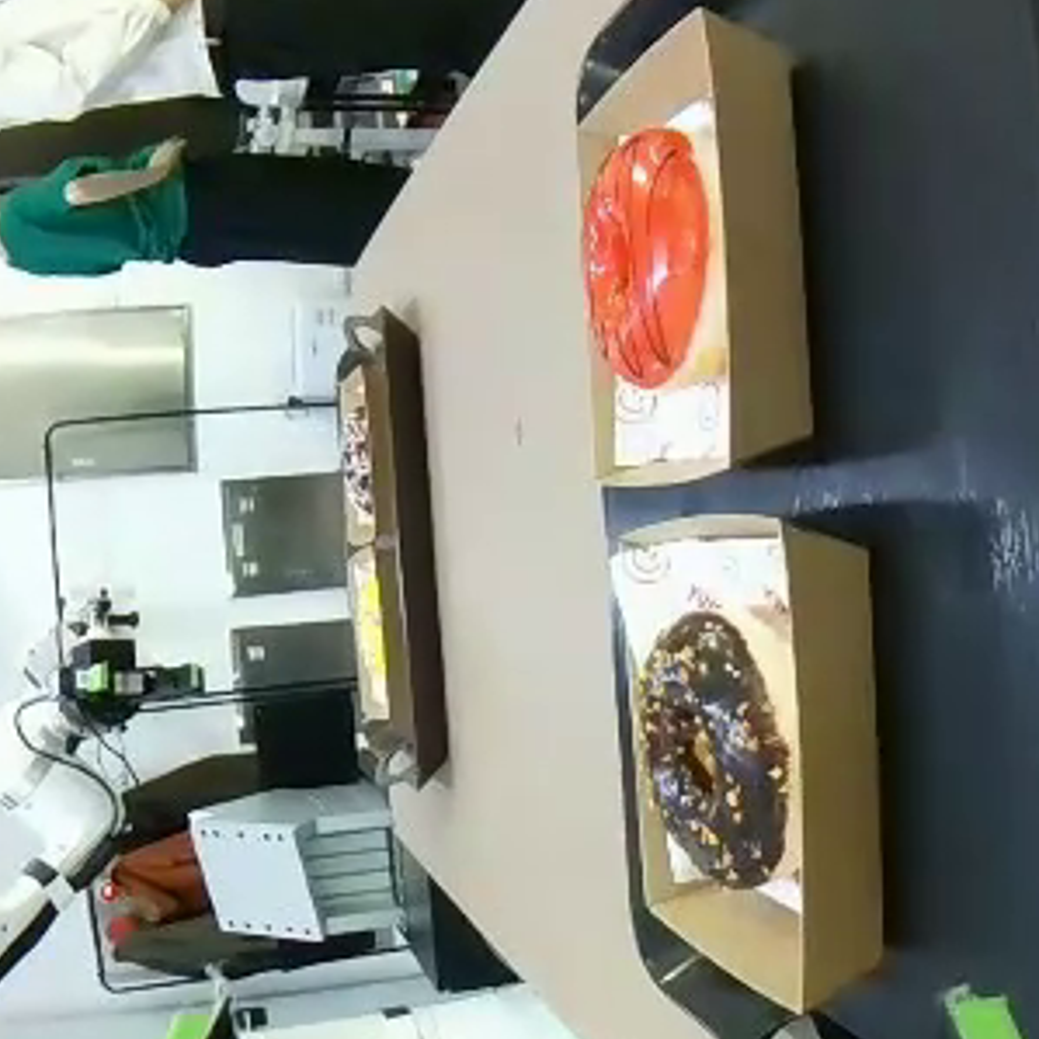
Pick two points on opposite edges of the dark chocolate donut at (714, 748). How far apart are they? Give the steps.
Actual span ≈ 9.1 cm
Edges: (686, 617), (746, 889)
Apparent span = sqrt((746 - 686)^2 + (889 - 617)^2) = 279 px
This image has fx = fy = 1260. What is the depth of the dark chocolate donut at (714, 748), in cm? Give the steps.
Depth = focal length * actual span / apparent span = 1260 * 9.1 / 279 = 41.1 cm
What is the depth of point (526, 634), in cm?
73.9
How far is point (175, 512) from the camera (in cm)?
436.5
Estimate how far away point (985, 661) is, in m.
0.313
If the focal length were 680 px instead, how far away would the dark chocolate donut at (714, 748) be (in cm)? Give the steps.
Depth = focal length * actual span / apparent span = 680 * 9.1 / 279 = 22.2 cm
